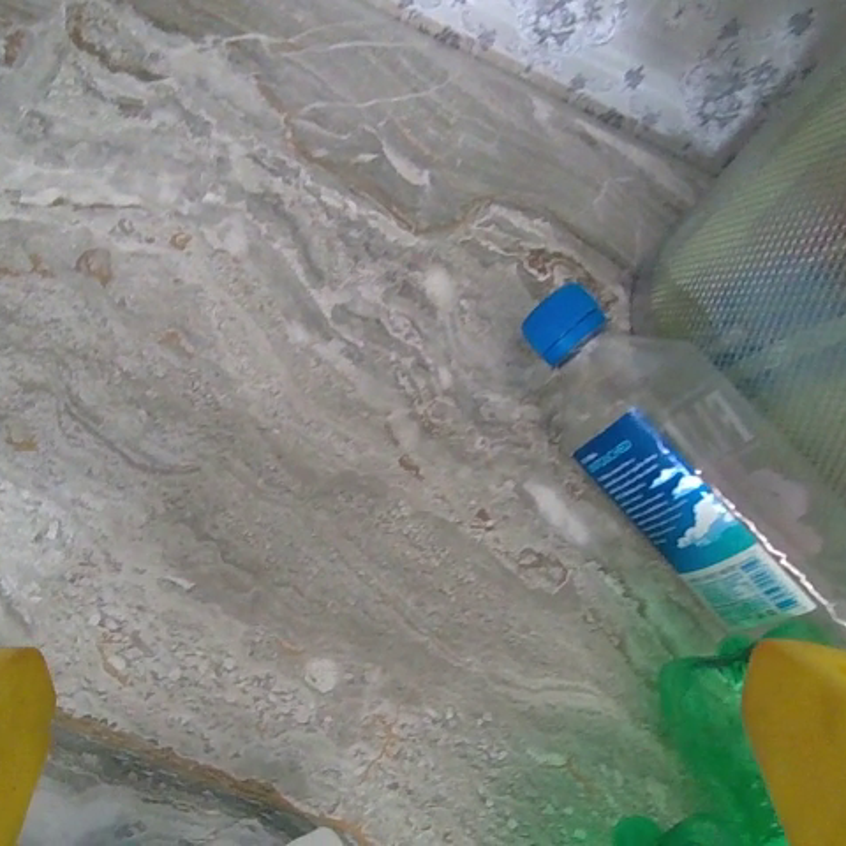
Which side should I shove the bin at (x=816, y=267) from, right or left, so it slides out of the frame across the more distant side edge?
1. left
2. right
2. right
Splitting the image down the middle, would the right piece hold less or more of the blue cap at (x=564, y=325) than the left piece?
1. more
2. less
1. more
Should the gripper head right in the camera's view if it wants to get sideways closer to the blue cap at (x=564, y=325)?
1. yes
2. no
1. yes
